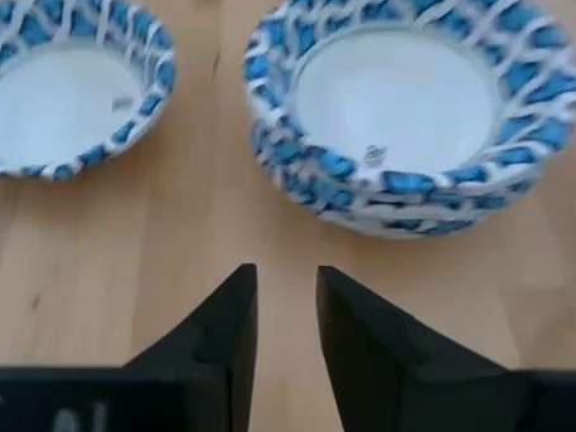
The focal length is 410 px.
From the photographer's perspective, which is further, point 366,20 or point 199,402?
point 366,20

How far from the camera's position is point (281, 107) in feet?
0.755

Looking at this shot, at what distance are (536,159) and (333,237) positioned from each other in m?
0.126

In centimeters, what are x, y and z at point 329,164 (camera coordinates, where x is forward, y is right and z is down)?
(20.8, 2.0, -2.6)

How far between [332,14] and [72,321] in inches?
10.61

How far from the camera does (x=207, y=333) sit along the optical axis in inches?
2.61

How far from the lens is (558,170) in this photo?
322 mm

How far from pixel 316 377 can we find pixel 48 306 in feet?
0.581

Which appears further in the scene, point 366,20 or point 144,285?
point 366,20

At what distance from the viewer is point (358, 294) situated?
8.8cm

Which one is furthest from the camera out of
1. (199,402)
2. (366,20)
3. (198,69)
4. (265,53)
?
(198,69)

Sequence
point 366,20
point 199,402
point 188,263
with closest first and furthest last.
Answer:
point 199,402 → point 188,263 → point 366,20

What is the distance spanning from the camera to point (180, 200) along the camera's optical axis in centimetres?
29.2

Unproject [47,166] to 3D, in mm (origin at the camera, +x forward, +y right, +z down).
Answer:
(245, -153, -31)

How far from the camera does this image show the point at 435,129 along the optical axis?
10.75 inches

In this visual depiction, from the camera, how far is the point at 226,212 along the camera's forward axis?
0.290 metres

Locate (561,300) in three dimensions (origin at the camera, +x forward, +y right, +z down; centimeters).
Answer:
(27.6, 17.6, 5.5)

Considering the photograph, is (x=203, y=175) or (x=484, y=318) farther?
(x=203, y=175)

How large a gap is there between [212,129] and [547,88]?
221 millimetres

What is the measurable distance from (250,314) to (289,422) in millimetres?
183

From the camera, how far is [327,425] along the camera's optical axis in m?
0.233

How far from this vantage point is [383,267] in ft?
0.914

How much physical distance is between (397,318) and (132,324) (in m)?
0.215
